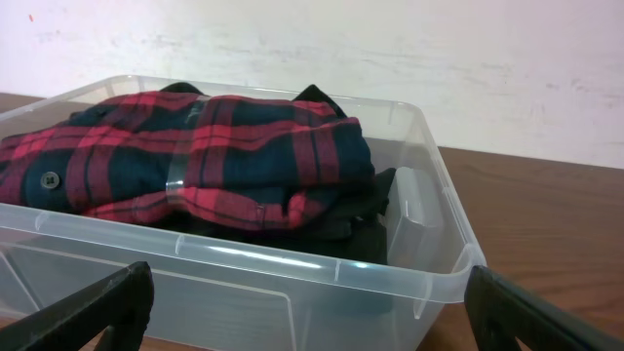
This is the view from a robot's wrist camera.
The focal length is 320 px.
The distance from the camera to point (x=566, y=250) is 36.4 cm.
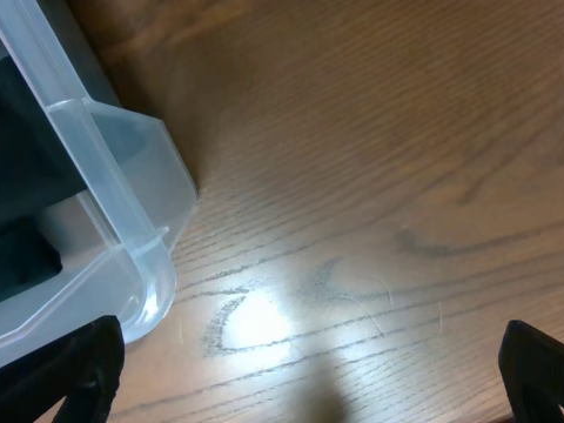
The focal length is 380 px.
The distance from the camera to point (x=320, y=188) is 27.2 cm.
